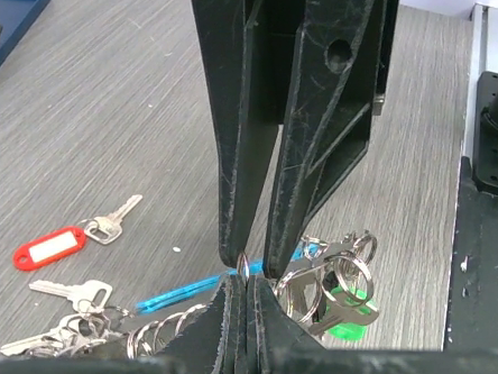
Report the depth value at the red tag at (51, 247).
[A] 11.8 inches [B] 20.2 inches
A
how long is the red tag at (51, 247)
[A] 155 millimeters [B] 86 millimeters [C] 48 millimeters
C
